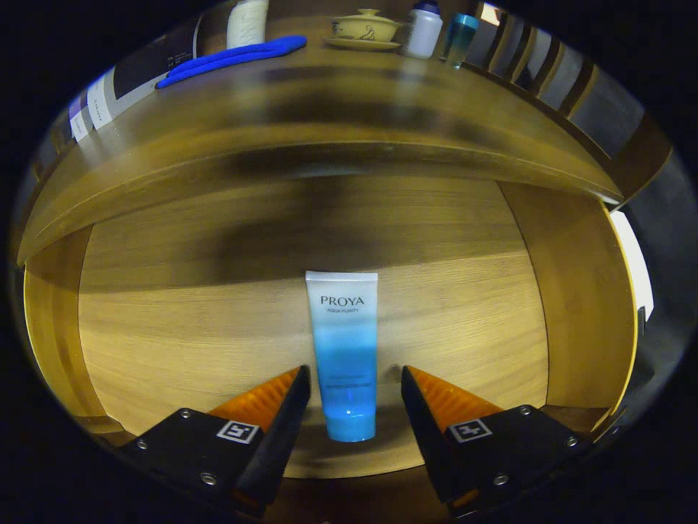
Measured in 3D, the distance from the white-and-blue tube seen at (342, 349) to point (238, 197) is 6.0 inches.
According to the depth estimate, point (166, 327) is 5.2 inches from the camera.
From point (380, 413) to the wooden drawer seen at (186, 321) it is 6.1 inches.
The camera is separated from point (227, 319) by 5.5 inches.
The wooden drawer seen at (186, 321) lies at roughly 5.3 inches from the camera.
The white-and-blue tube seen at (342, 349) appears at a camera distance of 5.2 inches.
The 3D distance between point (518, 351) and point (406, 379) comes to 4.3 inches.
